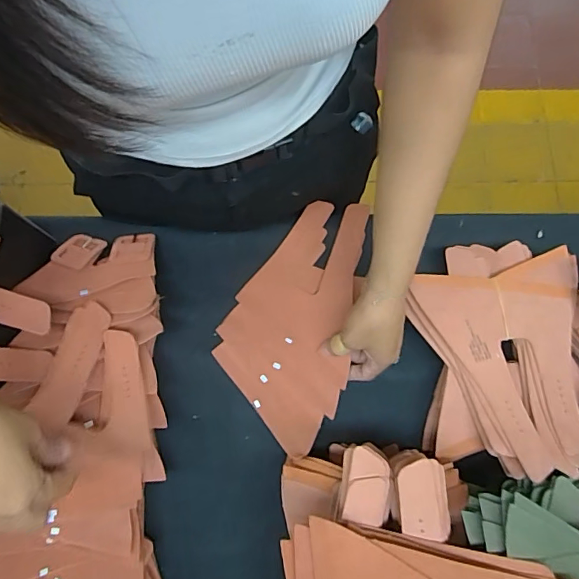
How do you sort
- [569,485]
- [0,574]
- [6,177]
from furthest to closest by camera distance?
[6,177] > [0,574] > [569,485]

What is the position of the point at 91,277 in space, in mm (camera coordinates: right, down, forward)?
(-217, -14, 517)

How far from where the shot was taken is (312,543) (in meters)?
0.351

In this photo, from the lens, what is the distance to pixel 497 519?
0.359 m

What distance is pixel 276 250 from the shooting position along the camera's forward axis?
1.846ft

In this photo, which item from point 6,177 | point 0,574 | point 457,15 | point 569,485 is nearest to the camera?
point 457,15

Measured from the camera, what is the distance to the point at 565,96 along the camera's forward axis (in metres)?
1.409

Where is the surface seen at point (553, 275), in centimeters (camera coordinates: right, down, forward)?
(27.8, -1.5, 49.1)

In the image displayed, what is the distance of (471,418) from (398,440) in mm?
85

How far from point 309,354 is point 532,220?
0.320 meters

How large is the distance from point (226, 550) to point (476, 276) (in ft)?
1.256

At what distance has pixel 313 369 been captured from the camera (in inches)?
20.24

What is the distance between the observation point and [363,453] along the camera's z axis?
39.3 cm

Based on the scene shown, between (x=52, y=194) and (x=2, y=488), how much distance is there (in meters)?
1.343

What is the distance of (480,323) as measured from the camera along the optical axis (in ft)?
1.563

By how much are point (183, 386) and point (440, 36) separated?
42.0 cm

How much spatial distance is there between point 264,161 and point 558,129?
4.412ft

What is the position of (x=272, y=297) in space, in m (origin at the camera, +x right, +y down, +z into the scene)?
(-0.020, 0.008, 0.542)

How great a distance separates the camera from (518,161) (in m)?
1.381

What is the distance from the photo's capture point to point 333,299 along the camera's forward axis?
536 mm

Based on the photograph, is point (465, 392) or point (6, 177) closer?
point (465, 392)

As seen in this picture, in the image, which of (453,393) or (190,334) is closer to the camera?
(453,393)

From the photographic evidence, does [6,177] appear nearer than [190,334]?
No
